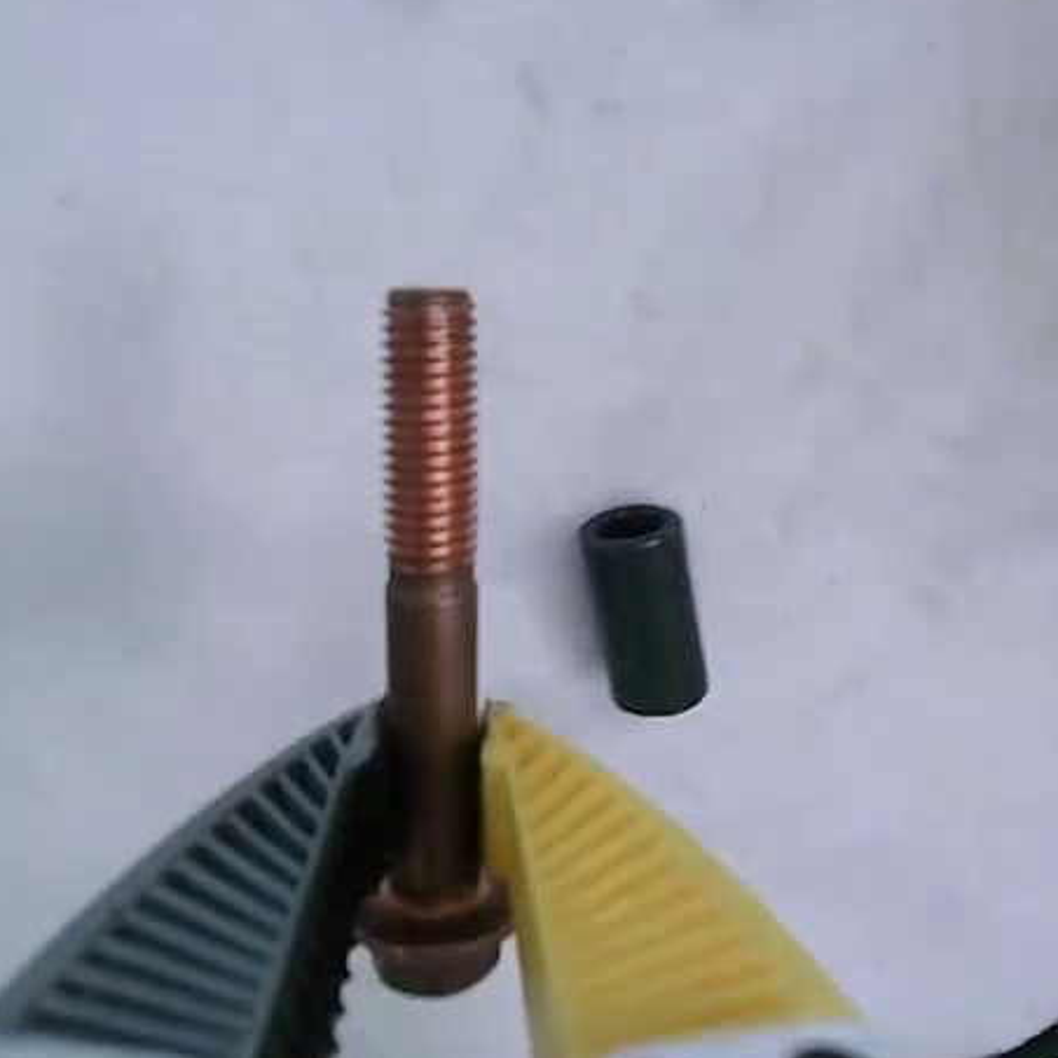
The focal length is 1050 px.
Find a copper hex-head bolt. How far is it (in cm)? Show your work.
Position in the image: (434, 925)
Edge pixels: (434, 291), (434, 995)
Span in the image = 995 - 291 = 704 px
Physical span ~ 7.9 cm
Distance from the camera = focal length * physical span / span in the image = 1050 * 7.9 / 704 = 11.8 cm
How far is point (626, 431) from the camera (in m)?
0.183
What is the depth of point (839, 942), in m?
0.230
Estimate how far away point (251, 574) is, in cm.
19.2
